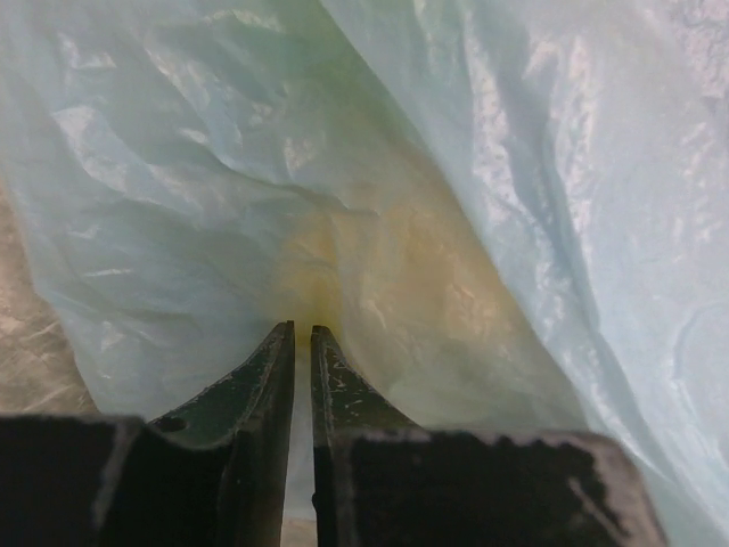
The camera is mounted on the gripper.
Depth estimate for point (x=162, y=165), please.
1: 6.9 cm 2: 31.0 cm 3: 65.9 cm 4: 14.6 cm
4: 14.6 cm

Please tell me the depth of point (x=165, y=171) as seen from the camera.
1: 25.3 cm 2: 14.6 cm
2: 14.6 cm

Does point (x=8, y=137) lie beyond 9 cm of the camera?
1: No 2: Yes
2: Yes

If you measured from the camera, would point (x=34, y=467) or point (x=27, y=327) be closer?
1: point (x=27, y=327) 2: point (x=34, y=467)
2: point (x=34, y=467)

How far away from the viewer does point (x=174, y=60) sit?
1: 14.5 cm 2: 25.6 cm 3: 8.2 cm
1: 14.5 cm

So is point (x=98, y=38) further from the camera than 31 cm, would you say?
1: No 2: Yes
1: No

